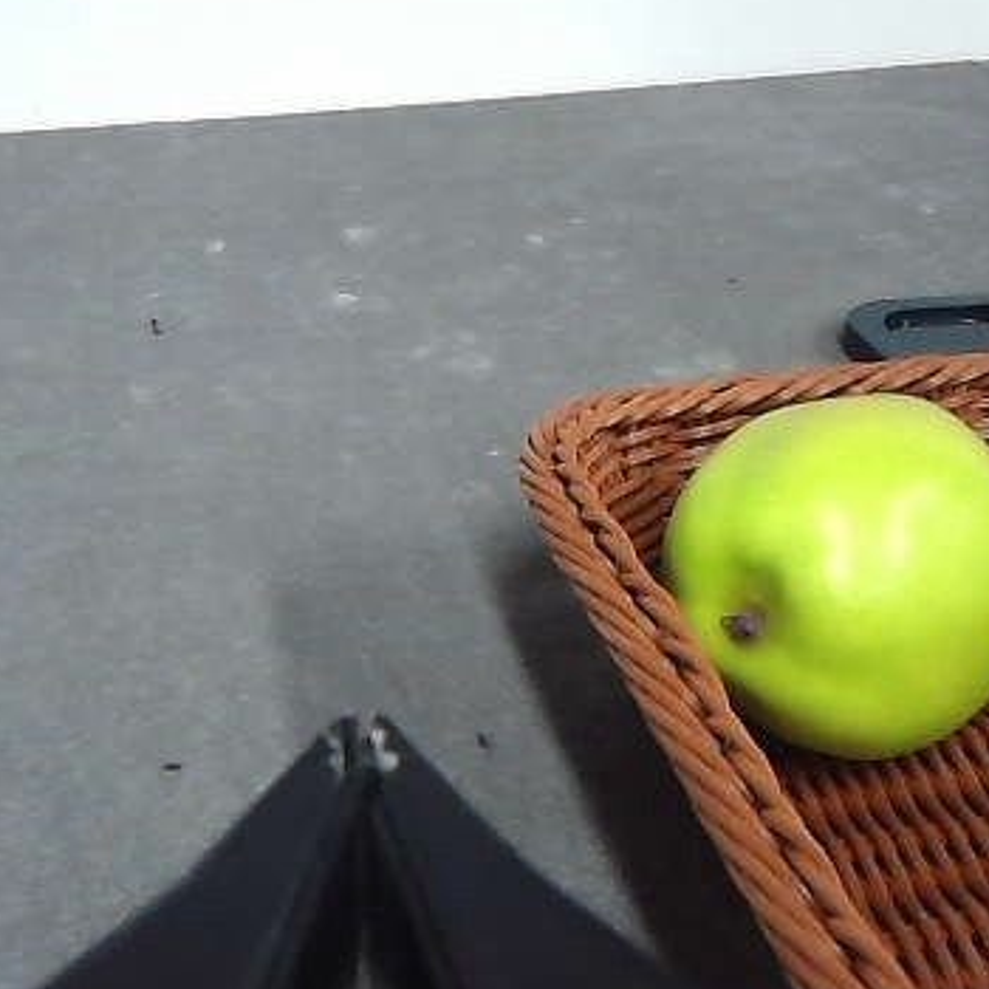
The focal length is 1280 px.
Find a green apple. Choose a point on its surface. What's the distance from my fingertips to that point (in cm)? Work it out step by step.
Where the fingertips would meet: pixel (359, 761), depth ≈ 13.3 cm
Green apple: pixel (851, 541), depth ≈ 24.1 cm
Ahead = object depth - fingertip depth = 24.1 - 13.3 = 10.8 cm
Right of the fingertips ≈ 9.2 cm
Down from the fingertips ≈ -2.0 cm
Straight-line distance = sqrt(ahead^2 + right^2 + down^2) = sqrt(10.8^2 + 9.2^2 + (-2.0)^2) = 14.3 cm
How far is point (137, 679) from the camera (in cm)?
32.4
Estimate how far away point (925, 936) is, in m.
0.240
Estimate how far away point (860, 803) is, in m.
0.266
